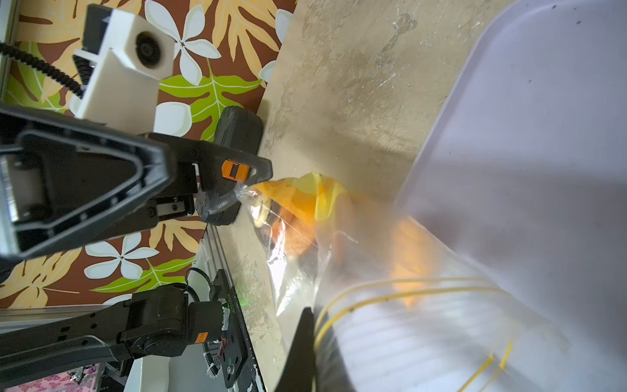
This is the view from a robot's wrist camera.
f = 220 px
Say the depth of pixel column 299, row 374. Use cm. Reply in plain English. Depth: 6.1 cm.
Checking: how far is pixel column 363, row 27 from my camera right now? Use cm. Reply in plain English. 29.9 cm or so.
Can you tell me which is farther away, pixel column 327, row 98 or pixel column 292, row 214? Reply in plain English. That would be pixel column 327, row 98.
